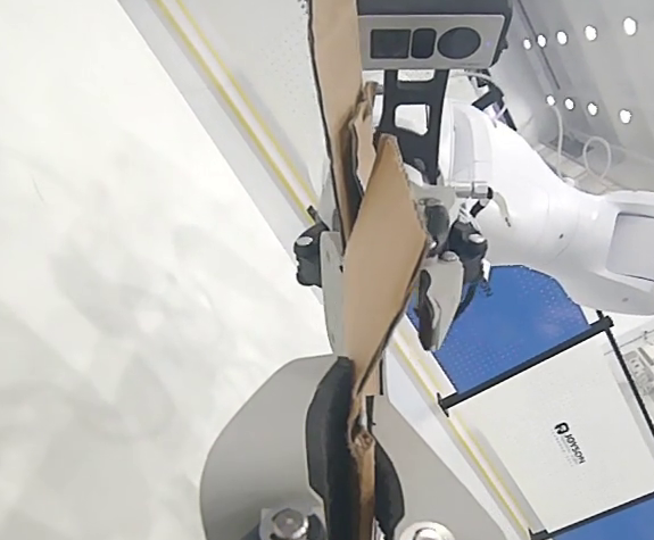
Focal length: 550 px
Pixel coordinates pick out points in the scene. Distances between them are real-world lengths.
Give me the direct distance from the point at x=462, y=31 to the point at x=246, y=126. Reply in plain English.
Roughly 2.851 meters.
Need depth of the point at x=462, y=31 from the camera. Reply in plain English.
I'd say 0.252 meters.
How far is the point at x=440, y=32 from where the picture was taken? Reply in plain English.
It's roughly 0.256 meters from the lens.
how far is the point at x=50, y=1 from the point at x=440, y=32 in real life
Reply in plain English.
Straight line: 0.394 meters.
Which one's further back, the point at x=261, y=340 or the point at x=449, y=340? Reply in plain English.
I'd go with the point at x=449, y=340.
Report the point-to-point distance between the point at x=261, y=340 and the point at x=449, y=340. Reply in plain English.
Straight line: 2.956 meters.
